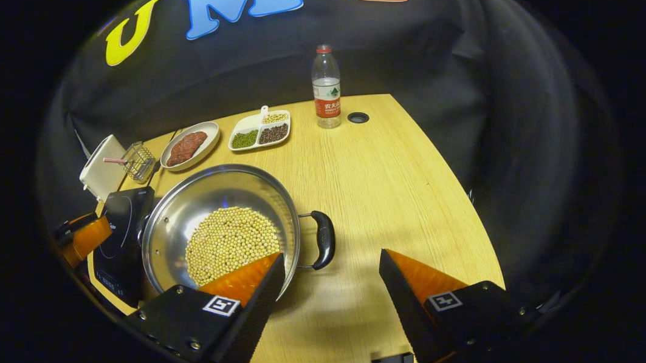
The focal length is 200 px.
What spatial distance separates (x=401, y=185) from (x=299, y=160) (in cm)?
20.4

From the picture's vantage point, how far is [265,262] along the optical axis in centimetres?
12.2

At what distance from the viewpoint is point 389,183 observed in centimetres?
32.1

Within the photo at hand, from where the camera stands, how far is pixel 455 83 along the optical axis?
45.1 cm

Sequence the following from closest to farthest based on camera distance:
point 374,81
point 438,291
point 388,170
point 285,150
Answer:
1. point 438,291
2. point 388,170
3. point 285,150
4. point 374,81

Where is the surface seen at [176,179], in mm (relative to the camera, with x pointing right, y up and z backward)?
(-386, 3, -408)

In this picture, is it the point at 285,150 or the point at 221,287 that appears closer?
the point at 221,287

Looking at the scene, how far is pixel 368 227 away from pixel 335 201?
7.3 cm

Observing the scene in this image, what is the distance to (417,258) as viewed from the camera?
226 millimetres

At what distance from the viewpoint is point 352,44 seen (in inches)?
16.15

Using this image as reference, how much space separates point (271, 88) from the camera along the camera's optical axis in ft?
1.70

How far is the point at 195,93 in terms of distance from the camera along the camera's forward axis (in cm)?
47.5

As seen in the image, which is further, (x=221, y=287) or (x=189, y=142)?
(x=189, y=142)

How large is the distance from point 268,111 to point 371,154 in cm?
37.6

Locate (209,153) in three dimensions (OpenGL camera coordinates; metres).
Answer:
(-0.306, 0.082, -0.456)

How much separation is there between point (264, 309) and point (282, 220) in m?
0.19

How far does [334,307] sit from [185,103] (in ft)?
2.45

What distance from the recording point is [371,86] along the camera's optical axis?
20.95 inches

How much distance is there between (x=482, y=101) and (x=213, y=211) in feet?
2.70

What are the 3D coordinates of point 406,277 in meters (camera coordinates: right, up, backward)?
(0.049, -0.065, -0.095)

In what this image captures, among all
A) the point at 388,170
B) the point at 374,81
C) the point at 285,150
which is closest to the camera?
the point at 388,170

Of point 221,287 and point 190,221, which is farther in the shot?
point 190,221

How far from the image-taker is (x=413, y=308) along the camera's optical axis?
2.67 inches
